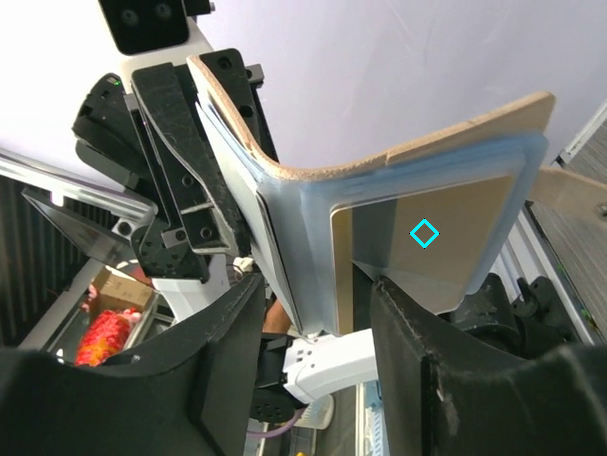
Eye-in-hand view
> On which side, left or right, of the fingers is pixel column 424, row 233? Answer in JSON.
{"value": "right"}
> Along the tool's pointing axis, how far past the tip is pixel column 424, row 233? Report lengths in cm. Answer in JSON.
{"value_cm": 0.7}
